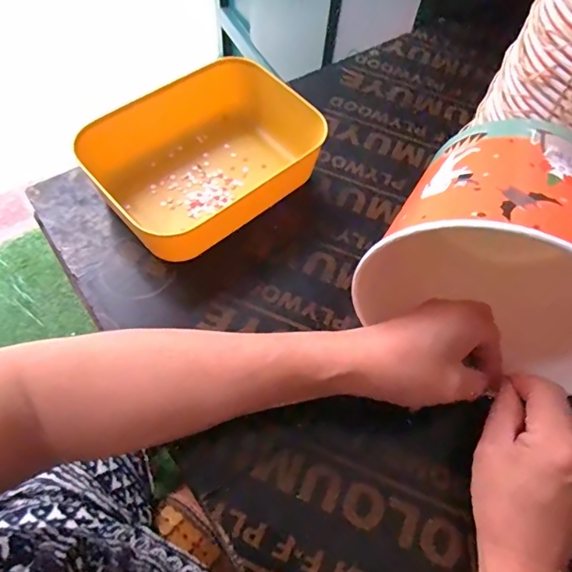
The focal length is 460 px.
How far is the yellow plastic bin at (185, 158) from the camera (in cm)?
41.2
